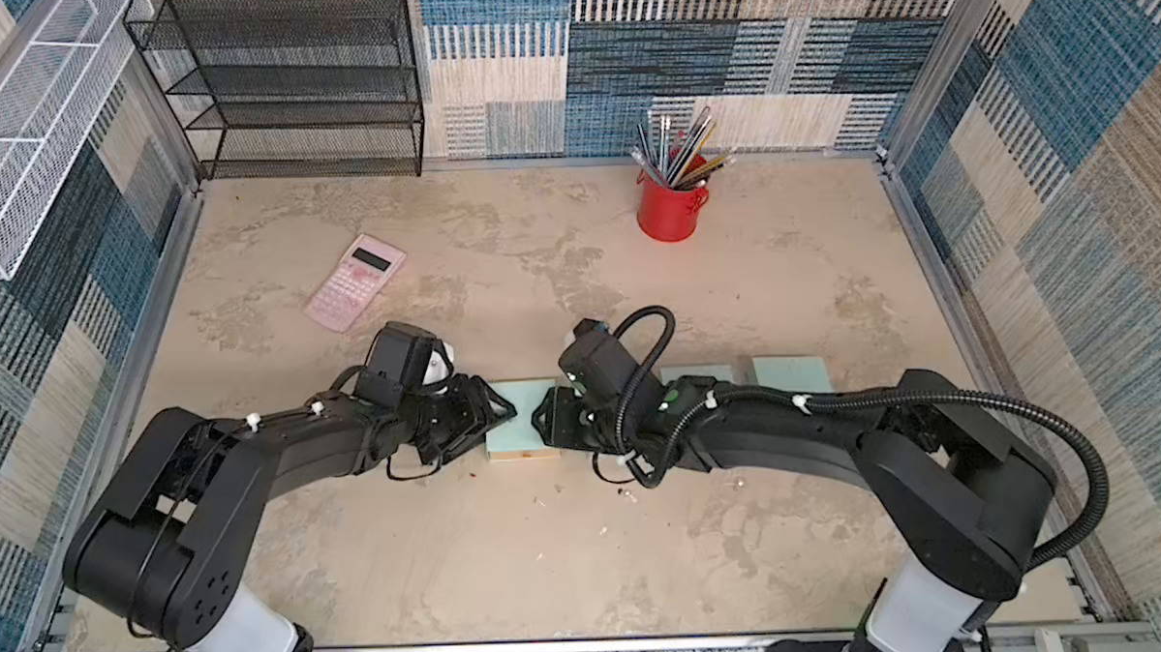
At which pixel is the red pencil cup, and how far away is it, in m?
(667, 214), 1.112 m
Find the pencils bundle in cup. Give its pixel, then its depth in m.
(679, 162), 1.090 m
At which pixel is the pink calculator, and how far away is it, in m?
(368, 265), 1.081 m
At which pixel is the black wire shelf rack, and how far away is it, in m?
(271, 61), 1.101 m
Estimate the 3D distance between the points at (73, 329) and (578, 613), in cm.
70.9
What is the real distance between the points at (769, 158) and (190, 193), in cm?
99.5
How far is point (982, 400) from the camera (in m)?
0.457
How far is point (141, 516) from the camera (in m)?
0.468
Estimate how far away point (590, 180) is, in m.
1.201
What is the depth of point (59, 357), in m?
0.908
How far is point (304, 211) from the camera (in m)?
1.176
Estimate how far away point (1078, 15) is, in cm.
85.9
